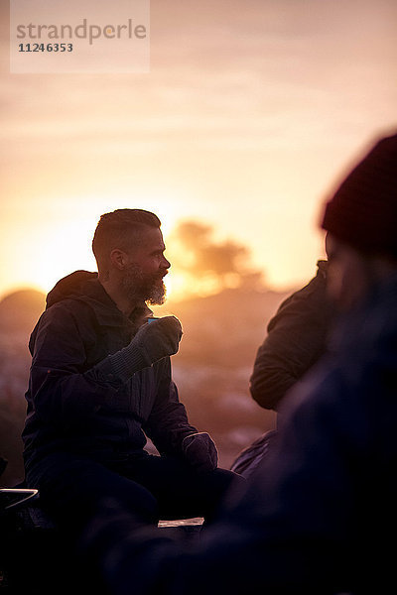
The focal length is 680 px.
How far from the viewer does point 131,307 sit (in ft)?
12.1

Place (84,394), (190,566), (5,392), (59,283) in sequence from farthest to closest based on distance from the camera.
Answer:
1. (5,392)
2. (59,283)
3. (84,394)
4. (190,566)

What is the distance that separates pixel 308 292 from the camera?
12.4 feet

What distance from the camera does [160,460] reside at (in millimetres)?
3461

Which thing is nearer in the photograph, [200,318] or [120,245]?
[120,245]

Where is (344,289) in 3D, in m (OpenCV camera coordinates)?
(0.23, -0.01, 1.06)

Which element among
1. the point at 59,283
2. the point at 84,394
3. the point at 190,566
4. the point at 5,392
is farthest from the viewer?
the point at 5,392

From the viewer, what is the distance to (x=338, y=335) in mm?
958

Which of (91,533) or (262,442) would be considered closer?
(91,533)

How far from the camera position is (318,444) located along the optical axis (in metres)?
0.85

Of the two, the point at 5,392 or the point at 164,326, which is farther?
the point at 5,392

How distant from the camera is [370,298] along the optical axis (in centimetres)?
98

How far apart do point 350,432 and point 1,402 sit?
755cm

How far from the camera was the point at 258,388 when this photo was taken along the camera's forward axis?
3756 mm

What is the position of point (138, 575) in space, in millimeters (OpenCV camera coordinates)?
(-79, 365, 892)

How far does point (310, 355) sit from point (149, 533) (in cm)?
285

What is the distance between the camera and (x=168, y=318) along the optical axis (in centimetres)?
339

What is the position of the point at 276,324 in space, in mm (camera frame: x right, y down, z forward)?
(444, 156, 3873)

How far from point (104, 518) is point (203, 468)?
2551 mm

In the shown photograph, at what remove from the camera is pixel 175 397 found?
3.78m

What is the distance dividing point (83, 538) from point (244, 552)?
25cm

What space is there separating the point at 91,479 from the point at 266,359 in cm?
124

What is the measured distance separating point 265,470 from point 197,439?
2669mm
